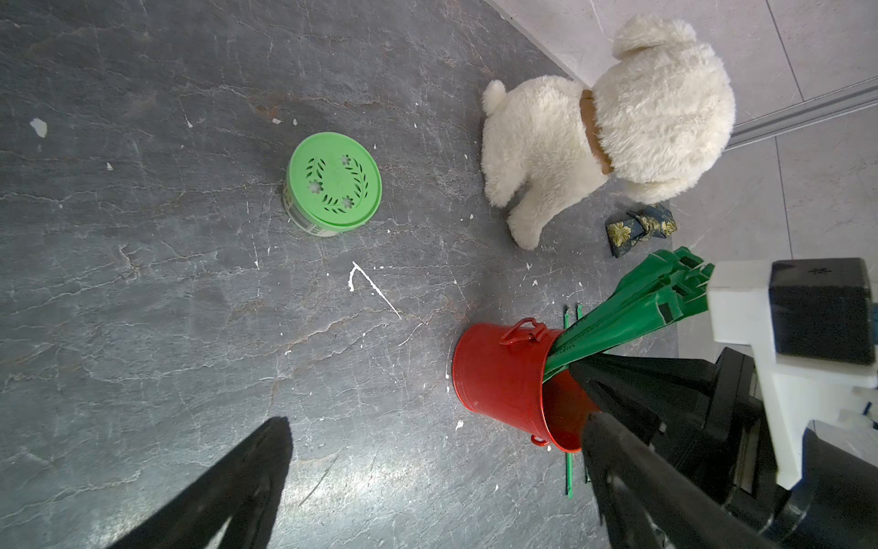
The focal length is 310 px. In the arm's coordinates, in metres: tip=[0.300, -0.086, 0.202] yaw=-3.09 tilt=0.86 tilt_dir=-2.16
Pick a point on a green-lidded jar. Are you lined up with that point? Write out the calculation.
Green-lidded jar: at (334, 182)
Where the gripper would land if it went straight down: (305, 369)
Gap right in the image ~ -0.001 m
Gap up in the image ~ 0.127 m
Image right, in the arm's axes = (cos(yaw), sin(yaw)) = (cos(-3.09), sin(-3.09)) = (-0.999, -0.052)
Image up, in the arm's axes = (-sin(yaw), cos(yaw)) = (0.052, -0.999)
Move = gap right * image right + gap up * image up = -0.001 * (-0.999, -0.052) + 0.127 * (0.052, -0.999) = (0.008, -0.127) m
Target = tip + move = (0.300, -0.086) + (0.008, -0.127) = (0.308, -0.213) m
Distance to move = sqrt(0.008**2 + (-0.127)**2) = 0.127 m
Lined up (within 0.02 m)? 0.127 >= 0.02, so no
